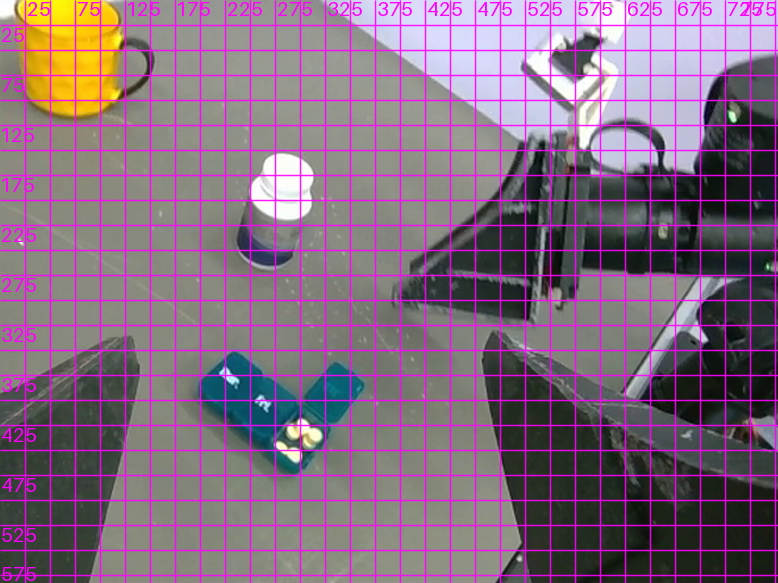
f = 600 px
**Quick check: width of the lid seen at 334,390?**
1.1 inches

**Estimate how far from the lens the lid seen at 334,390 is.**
16.3 inches

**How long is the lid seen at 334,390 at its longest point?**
1.7 inches

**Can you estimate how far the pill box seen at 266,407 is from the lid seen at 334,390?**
2.0 inches

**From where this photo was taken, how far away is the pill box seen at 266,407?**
15.4 inches

